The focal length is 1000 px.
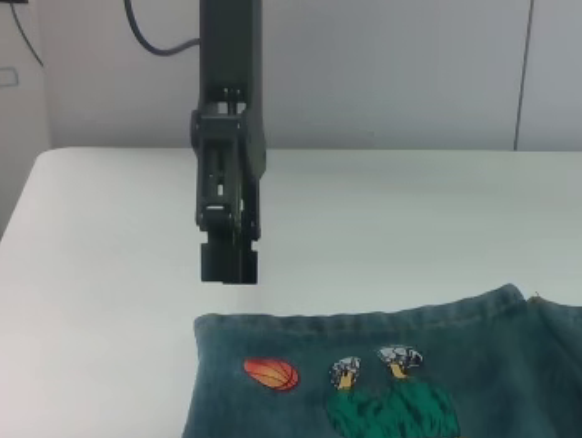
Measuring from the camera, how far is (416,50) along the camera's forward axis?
82.7 centimetres

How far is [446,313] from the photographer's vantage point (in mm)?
558

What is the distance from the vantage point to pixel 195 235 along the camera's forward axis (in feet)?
2.232

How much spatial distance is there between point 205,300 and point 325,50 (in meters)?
0.312

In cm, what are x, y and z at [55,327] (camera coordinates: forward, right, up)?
(55.7, -12.6, -5.9)

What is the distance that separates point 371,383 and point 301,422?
4.7 cm

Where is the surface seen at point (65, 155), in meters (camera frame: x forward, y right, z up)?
(0.836, -0.179, 0.050)

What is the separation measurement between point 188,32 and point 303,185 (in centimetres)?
15.7

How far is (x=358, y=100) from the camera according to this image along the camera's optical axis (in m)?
0.845

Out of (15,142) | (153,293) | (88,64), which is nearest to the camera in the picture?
(153,293)

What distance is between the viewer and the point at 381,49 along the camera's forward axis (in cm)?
82.6

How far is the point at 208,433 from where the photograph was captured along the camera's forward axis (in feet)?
1.488

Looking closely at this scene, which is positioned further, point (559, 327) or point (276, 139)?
point (276, 139)

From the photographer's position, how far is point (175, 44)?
823 mm

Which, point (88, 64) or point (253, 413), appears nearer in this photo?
point (253, 413)

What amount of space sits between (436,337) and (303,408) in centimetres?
9.9

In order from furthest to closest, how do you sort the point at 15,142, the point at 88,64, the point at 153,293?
the point at 15,142 > the point at 88,64 > the point at 153,293

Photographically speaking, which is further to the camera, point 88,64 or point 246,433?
point 88,64

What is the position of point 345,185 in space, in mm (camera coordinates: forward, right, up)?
(773, 41, 26)

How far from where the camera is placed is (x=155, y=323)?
1.839ft

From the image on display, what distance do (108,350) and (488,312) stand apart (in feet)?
0.678

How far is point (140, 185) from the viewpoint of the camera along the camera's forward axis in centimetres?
77.3

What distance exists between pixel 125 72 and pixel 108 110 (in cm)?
3.5
